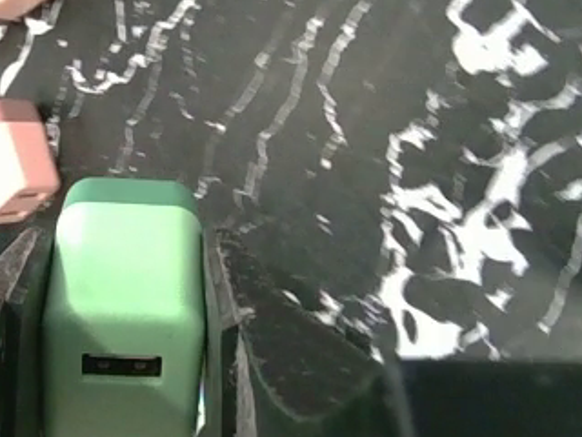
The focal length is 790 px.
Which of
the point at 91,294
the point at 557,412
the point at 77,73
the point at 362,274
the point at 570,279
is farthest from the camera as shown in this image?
the point at 77,73

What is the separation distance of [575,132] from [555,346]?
5.5 cm

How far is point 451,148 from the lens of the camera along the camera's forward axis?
0.756ft

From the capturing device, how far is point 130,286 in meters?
0.12

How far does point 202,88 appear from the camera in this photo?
0.29 metres

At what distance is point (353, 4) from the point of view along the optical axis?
0.812ft

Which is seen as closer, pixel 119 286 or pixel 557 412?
pixel 557 412

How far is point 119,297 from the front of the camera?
12.0 centimetres

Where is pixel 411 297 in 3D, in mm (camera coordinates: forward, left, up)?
(241, -34, -23)

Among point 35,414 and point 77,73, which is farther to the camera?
point 77,73

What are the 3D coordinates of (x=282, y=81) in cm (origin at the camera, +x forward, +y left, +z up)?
(26.6, 0.3, 4.6)

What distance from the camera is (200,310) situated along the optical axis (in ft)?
0.41

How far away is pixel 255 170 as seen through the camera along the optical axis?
0.903 ft

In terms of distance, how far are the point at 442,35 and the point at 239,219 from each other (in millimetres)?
96

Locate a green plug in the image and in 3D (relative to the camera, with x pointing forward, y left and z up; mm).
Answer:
[122,288], at (121, 26, -11)

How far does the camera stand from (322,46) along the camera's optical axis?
255mm

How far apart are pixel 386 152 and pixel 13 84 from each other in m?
0.21

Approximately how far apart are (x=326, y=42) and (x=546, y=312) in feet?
0.34
